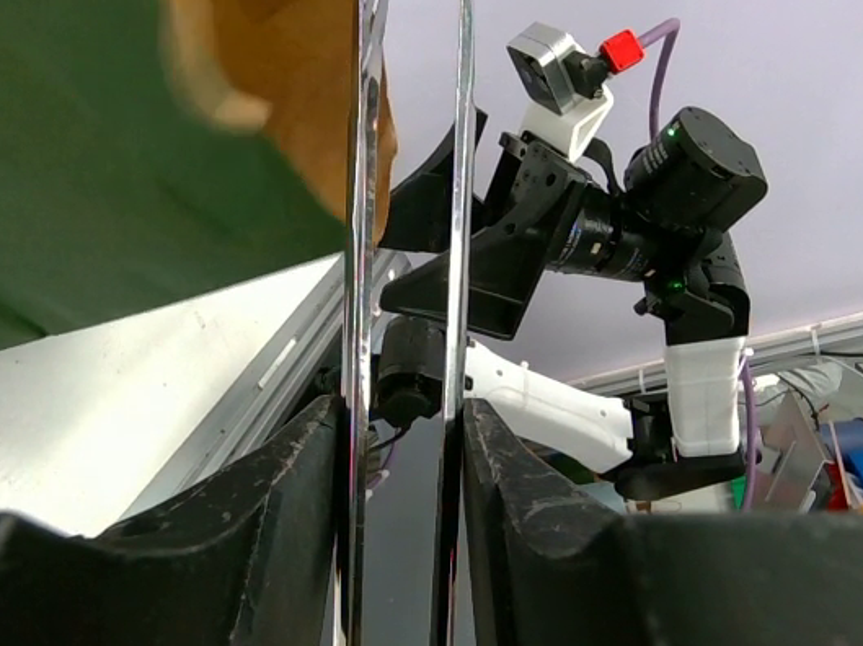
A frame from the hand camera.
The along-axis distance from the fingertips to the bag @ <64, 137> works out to 11.8 centimetres.
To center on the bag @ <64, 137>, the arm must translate left.
